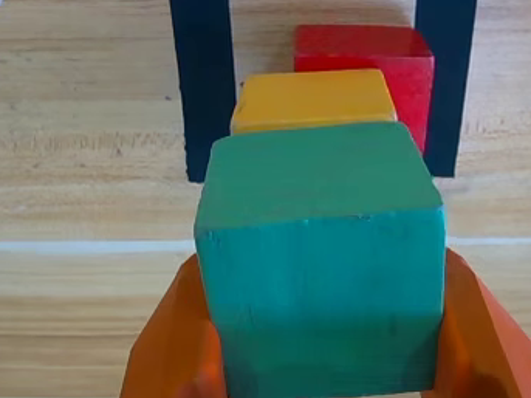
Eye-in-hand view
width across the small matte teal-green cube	42mm.
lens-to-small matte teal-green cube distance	105mm.
